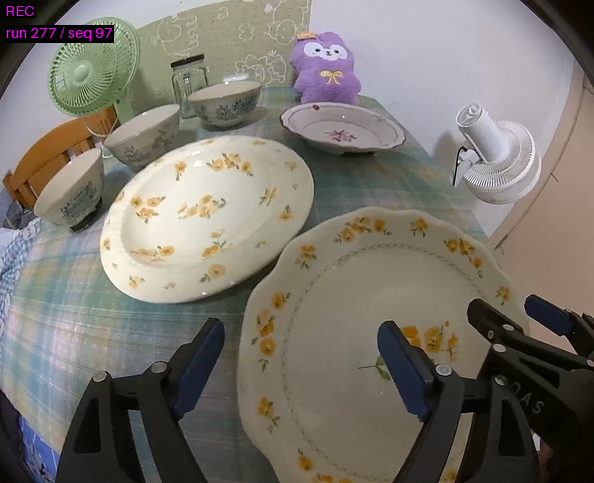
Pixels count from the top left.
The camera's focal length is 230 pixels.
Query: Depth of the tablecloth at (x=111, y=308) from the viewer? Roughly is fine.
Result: 6 inches
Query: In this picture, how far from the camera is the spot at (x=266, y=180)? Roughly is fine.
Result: 8 inches
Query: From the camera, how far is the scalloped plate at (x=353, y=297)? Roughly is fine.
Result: 6 inches
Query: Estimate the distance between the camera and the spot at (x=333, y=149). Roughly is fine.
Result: 10 inches
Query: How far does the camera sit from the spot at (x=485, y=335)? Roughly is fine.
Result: 4 inches
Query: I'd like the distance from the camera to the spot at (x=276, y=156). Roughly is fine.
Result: 8 inches
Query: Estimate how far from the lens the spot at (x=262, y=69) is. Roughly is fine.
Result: 16 inches
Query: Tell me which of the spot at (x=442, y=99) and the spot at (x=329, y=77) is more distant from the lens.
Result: the spot at (x=442, y=99)
